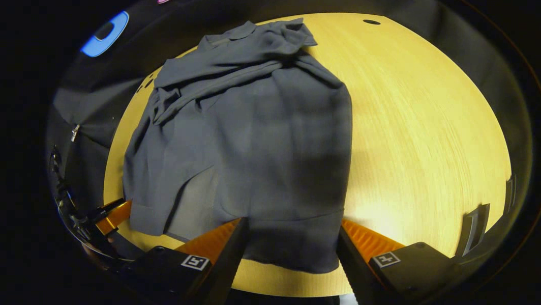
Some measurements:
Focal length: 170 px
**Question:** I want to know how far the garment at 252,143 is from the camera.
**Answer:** 190 millimetres.

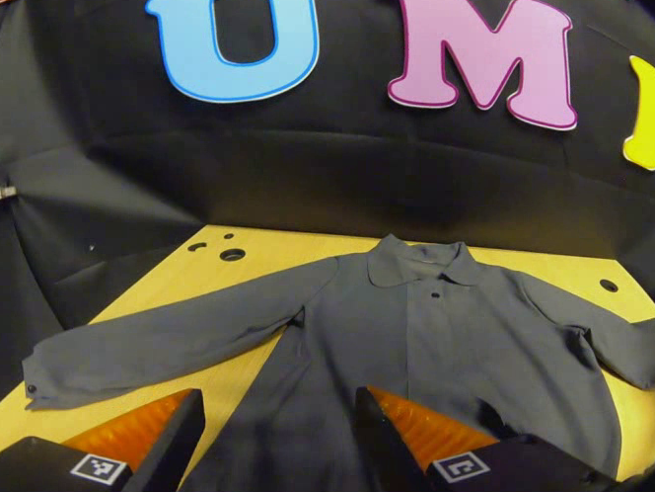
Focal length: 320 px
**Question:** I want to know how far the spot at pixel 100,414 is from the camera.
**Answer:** 242 millimetres.

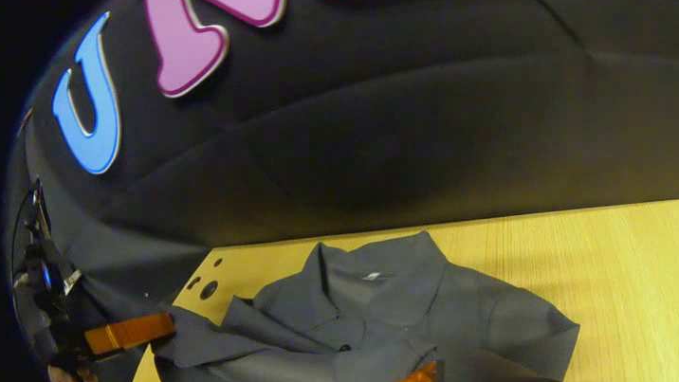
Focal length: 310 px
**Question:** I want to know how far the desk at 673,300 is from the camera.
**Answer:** 131 millimetres.

